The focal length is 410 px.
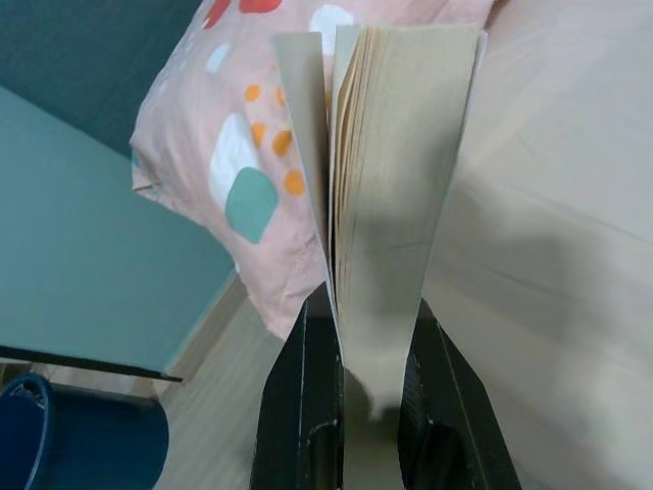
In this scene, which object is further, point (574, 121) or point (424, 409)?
point (574, 121)

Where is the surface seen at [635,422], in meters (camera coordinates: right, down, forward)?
(0.128, 0.075, 0.174)

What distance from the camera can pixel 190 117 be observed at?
0.33m

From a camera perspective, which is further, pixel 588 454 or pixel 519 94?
pixel 519 94

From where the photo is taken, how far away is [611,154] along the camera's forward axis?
8.81 inches

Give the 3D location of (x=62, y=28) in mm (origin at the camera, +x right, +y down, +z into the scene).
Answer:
(-310, -252, 497)

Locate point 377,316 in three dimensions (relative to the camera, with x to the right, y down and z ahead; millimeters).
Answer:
(8, 12, 68)

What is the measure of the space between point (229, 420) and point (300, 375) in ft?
2.94

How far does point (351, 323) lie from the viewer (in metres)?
0.07

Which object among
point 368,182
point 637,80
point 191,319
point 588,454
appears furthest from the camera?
point 191,319

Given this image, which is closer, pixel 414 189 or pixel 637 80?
pixel 414 189

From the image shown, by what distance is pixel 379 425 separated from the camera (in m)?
0.08

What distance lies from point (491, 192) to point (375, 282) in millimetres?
215

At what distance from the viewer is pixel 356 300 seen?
0.07 meters

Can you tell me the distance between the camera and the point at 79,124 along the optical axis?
22.14 inches

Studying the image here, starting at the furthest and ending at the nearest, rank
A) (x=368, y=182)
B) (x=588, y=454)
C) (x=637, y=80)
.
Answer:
(x=637, y=80) > (x=588, y=454) > (x=368, y=182)

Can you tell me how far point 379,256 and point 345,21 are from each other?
0.27m

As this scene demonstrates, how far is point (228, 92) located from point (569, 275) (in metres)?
0.25

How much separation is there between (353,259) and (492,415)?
0.108ft

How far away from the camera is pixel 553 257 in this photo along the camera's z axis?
218mm

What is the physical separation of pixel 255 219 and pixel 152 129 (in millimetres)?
177

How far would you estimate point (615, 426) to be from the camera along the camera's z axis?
0.18m

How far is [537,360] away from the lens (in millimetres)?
204
